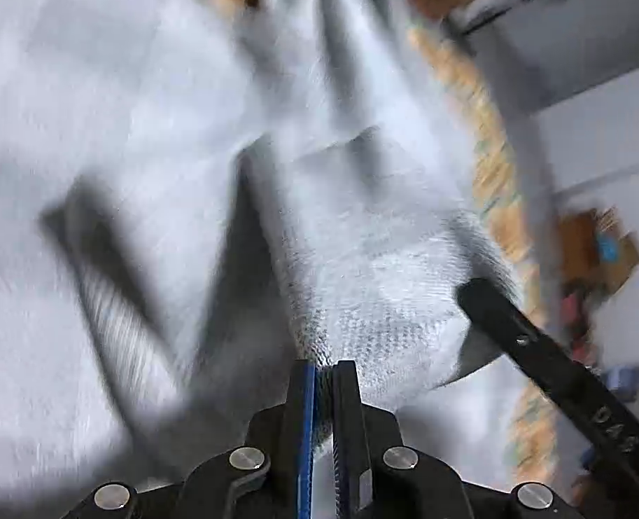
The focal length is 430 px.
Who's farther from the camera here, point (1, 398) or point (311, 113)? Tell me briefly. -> Point (311, 113), by depth.
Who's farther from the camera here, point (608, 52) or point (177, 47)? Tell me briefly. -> Point (608, 52), by depth.
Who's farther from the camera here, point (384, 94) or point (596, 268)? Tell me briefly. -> Point (596, 268), by depth.
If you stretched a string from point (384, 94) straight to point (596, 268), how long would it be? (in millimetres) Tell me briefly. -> About 2908 mm, straight-line.
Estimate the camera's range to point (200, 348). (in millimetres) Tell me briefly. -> Estimated at 138 mm.
